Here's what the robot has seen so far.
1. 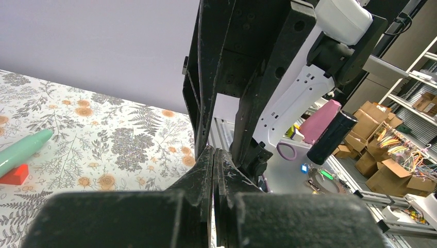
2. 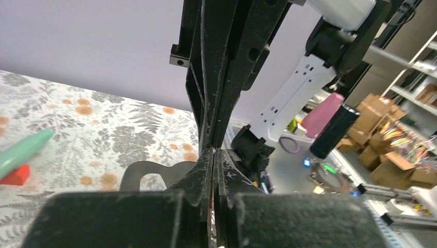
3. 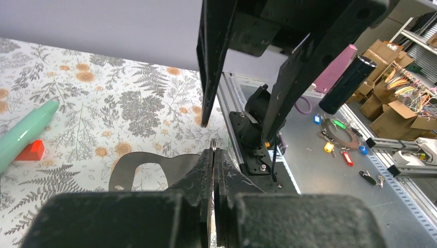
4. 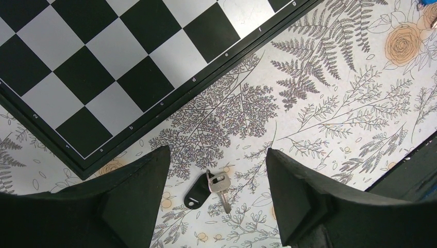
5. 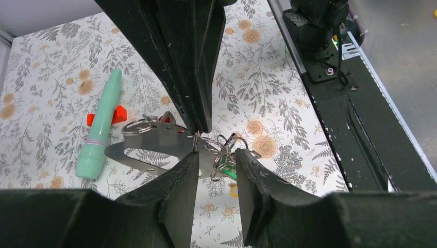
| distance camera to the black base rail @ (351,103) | 404 mm |
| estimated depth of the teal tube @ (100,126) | 432 mm |
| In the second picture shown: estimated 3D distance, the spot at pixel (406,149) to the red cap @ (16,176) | 3384 mm |
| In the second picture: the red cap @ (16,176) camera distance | 359 mm |
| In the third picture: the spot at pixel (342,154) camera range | 656 mm |
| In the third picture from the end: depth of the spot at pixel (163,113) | 538 mm |
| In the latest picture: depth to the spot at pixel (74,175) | 438 mm |
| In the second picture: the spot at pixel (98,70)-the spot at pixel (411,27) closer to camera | The spot at pixel (98,70) |
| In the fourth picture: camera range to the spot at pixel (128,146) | 204 mm |
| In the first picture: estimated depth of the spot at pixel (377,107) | 3382 mm |
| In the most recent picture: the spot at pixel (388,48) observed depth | 434 mm |
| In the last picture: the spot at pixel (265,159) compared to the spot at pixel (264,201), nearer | The spot at pixel (264,201) |
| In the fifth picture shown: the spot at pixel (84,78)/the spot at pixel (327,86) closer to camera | The spot at pixel (327,86) |
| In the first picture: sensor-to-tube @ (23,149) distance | 385 mm |
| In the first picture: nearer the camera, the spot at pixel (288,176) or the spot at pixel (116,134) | The spot at pixel (116,134) |
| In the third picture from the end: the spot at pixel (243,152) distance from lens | 519 mm |
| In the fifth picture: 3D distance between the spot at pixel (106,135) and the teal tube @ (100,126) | 21 mm |
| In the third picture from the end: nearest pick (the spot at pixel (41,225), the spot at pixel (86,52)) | The spot at pixel (41,225) |
